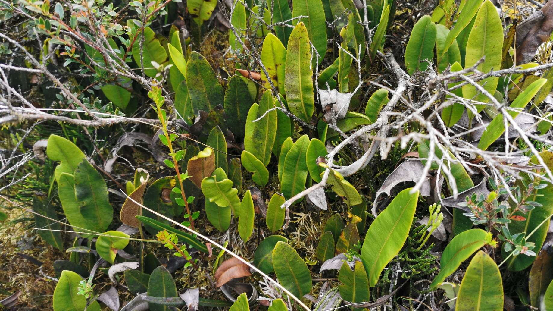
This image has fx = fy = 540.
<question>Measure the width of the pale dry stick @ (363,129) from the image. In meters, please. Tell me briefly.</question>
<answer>The true width of the pale dry stick @ (363,129) is 0.008 m.</answer>
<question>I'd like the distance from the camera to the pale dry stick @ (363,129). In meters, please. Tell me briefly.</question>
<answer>Looking through the camera, the pale dry stick @ (363,129) is about 0.551 m away.</answer>
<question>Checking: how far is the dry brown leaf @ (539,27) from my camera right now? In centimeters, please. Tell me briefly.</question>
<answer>The depth of the dry brown leaf @ (539,27) is 71.0 cm.</answer>
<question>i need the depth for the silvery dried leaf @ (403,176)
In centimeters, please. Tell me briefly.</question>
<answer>The silvery dried leaf @ (403,176) is at a depth of 60.9 cm.</answer>
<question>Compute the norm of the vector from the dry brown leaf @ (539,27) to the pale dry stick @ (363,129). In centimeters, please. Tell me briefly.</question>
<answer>Between the dry brown leaf @ (539,27) and the pale dry stick @ (363,129), the distance is 32.1 cm.</answer>
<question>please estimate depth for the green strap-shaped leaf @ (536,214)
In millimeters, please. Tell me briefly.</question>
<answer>The distance from the camera to the green strap-shaped leaf @ (536,214) is 570 mm.</answer>
